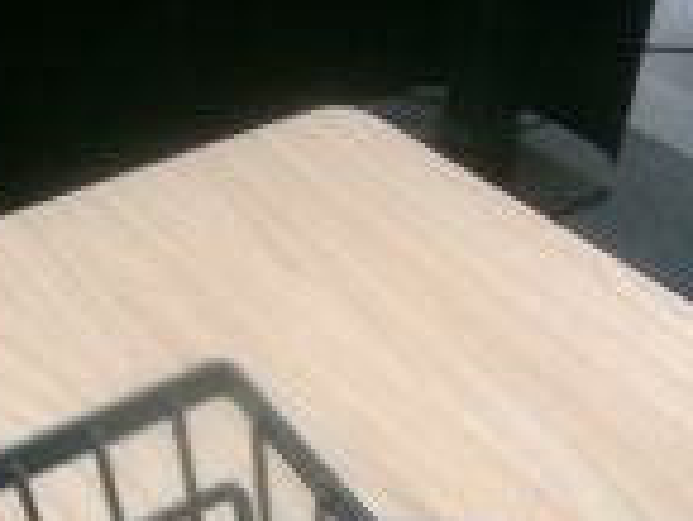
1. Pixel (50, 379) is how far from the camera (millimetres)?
roughly 397 mm
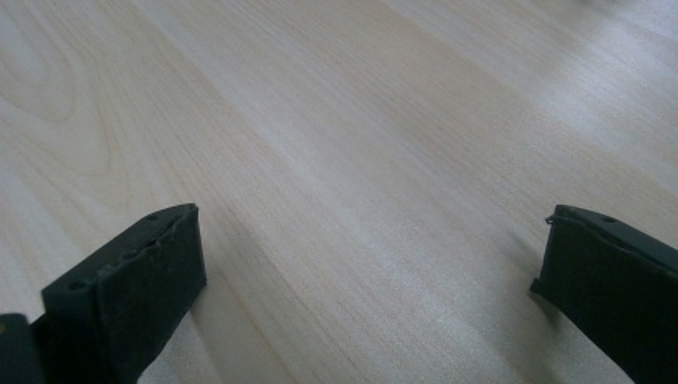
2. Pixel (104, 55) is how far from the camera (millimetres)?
roughly 137 mm
